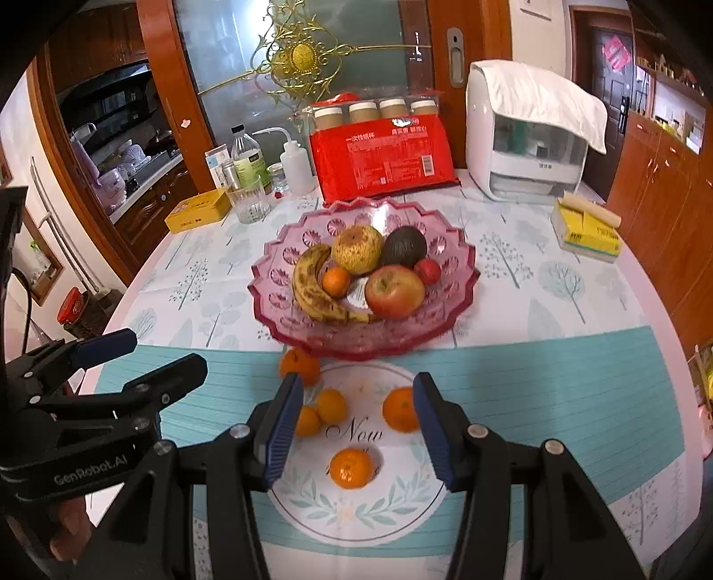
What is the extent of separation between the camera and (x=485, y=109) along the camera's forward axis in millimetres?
353

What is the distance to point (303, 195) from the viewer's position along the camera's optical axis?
591 mm

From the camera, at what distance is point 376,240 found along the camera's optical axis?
35.2 cm

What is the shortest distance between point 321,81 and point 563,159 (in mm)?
568

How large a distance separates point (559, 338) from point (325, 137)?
1.654 ft

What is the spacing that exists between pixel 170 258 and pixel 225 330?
0.329 metres

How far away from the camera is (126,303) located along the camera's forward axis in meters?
0.453

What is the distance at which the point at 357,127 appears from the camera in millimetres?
430

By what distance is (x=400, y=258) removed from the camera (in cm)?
33.1

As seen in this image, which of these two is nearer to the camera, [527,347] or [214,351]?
[527,347]

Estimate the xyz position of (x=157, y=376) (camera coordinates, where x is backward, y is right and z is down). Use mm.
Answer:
(-100, -94, 33)

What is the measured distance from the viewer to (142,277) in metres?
0.499

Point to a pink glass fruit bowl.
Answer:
[455, 312]

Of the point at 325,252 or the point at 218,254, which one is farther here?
the point at 218,254

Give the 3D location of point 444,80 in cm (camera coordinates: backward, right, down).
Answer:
(-44.3, 20.0, -52.5)

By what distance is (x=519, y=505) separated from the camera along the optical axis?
17.9 cm

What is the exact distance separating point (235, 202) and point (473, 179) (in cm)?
52.9

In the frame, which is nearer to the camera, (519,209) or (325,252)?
(325,252)
